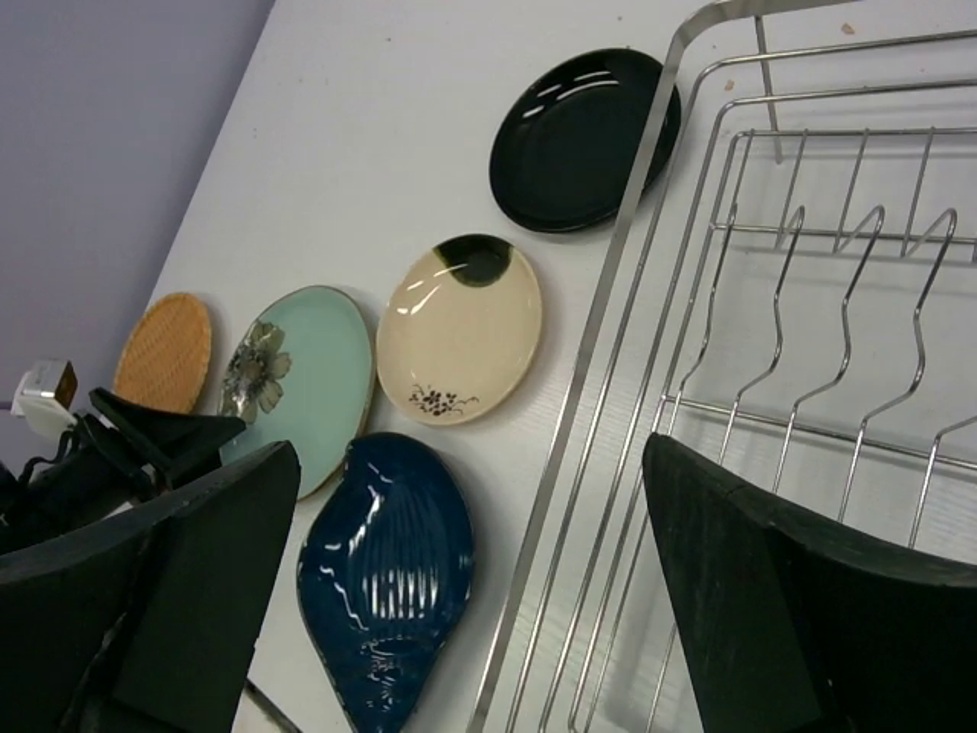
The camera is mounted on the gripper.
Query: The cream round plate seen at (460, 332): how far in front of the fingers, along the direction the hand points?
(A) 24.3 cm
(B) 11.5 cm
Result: A
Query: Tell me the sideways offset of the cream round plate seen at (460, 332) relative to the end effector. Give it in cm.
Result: 1.8 cm to the left
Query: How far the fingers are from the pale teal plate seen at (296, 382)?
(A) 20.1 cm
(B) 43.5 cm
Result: B
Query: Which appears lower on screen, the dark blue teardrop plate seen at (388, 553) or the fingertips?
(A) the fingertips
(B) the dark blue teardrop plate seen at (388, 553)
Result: B
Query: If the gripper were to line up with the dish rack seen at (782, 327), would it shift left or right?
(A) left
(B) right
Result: B
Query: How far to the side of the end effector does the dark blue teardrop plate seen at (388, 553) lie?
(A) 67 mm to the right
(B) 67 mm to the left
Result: B
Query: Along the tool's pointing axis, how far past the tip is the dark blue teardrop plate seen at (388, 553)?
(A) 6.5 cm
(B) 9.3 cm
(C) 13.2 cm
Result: B
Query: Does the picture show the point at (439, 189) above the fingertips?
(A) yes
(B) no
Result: A
